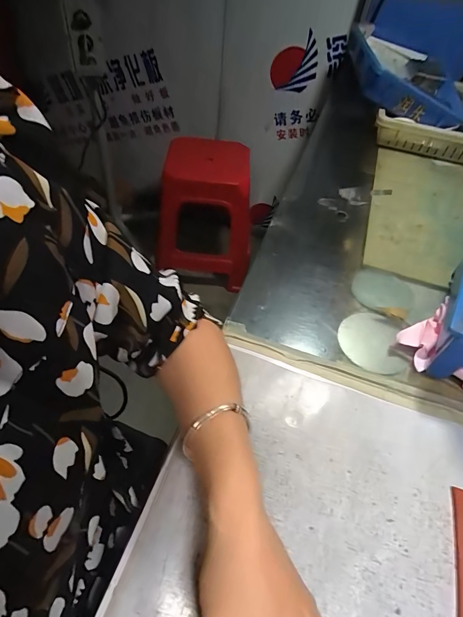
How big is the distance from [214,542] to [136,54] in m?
1.835

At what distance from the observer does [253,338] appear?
1.417ft

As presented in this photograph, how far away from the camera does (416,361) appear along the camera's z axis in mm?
436

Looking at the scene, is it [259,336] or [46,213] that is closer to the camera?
[46,213]

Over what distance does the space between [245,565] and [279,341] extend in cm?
26.0

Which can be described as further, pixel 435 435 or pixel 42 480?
pixel 435 435

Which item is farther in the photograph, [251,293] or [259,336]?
[251,293]

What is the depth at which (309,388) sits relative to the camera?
1.301ft

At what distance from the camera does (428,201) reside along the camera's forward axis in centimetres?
68.1

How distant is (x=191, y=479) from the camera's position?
31.9cm

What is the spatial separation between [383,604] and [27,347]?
32.9 centimetres

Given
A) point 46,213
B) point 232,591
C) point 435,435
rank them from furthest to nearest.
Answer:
point 435,435 > point 232,591 > point 46,213

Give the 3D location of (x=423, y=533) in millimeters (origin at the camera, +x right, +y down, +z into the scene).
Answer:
(174, 203, 316)

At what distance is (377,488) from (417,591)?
7.8cm

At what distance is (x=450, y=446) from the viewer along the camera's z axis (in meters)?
0.370

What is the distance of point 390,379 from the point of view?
1.373 feet

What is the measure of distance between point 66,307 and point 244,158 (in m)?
1.299

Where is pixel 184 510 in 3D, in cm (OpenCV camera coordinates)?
(-4.1, 17.6, 30.4)

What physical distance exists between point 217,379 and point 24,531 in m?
0.173

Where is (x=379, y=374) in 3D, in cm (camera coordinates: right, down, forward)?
(17.8, 8.0, 42.0)

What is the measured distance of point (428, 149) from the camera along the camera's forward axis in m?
0.811

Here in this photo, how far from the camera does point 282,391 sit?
390 mm

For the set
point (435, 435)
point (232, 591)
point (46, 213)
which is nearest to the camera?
point (46, 213)
